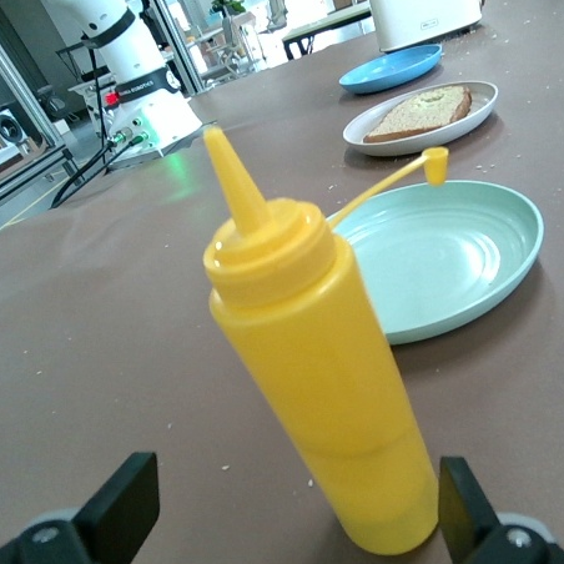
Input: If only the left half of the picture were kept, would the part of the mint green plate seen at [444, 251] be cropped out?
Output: yes
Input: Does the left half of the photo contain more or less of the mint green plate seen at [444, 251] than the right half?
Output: less
